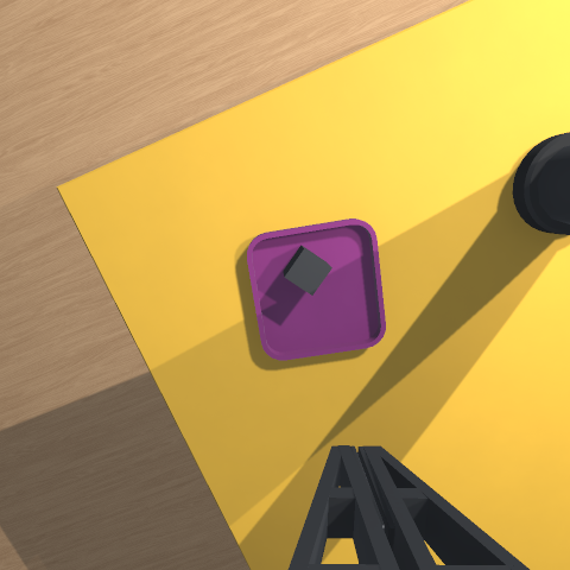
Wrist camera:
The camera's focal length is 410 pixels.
How far apart are the fingertips and the block seen at x=306, y=270 in cm?
Answer: 26.5 cm.
aim check on the tray seen at x=336, y=302, tolerance 3.4 cm
Answer: No.
If the end effector travels 20 cm straight along where it's pointed, does it stop short of the tray seen at x=336, y=302?
Answer: Yes.
If the jaws kept going straight ahead, would they pass within 3 cm of the spot at pixel x=246, y=318?
Answer: No.
gap between jaw tips and the spot at pixel x=505, y=420 in cm?
Answer: 41.1 cm.
